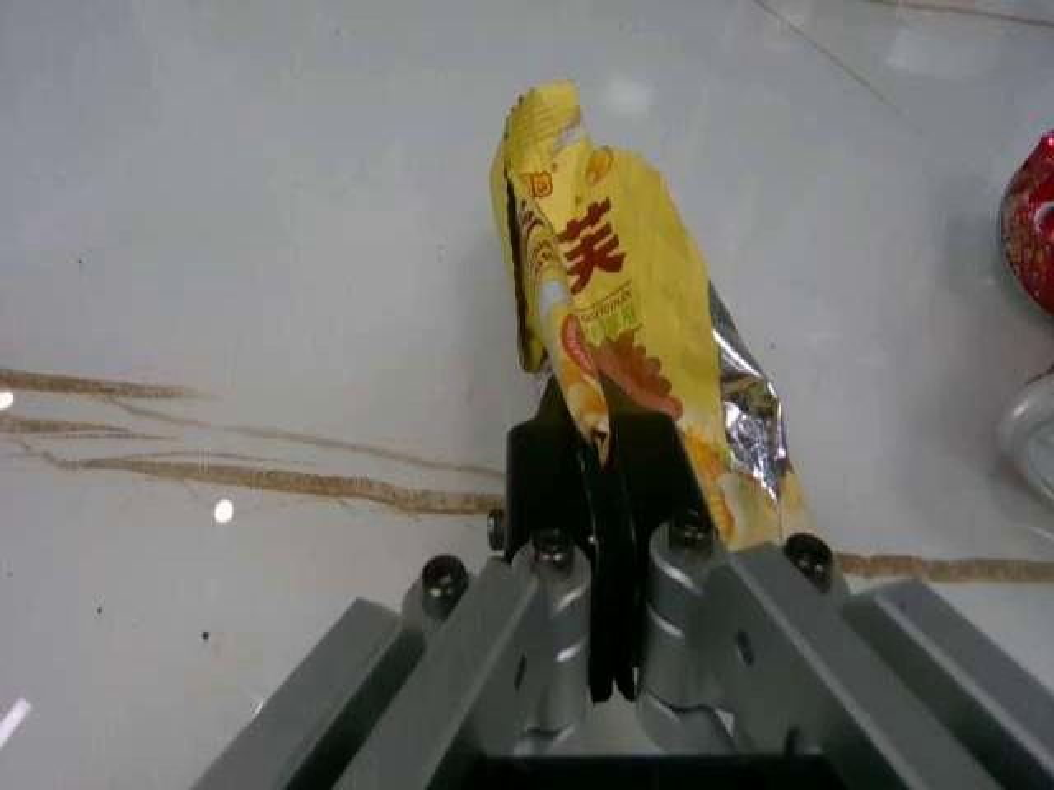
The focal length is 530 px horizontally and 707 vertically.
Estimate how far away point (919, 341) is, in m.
0.168
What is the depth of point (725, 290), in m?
0.175
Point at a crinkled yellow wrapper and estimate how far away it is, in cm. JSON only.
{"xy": [605, 262], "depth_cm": 13.7}
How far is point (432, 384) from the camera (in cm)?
15.2
